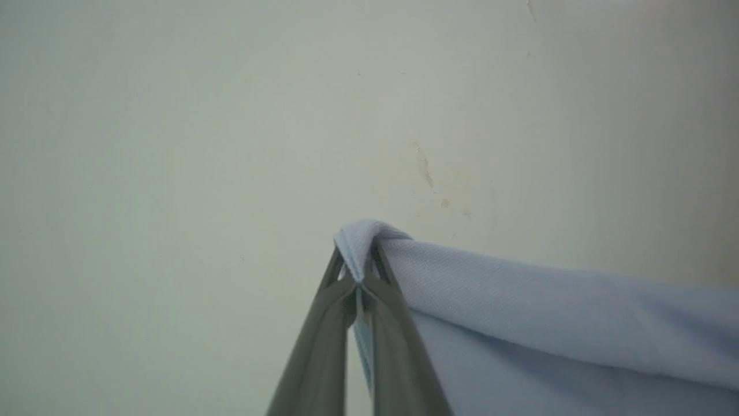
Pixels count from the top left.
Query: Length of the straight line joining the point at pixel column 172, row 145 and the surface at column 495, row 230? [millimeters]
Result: 580 mm
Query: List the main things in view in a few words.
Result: Gripper jaws, light blue fabric, pale marked surface
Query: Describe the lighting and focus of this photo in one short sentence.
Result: The lighting is dim and the image is rather soft, with the near parts of the gripper blurred.
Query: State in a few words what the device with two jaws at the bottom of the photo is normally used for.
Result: Grasping and holding objects
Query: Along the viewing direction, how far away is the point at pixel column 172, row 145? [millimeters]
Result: 467 mm
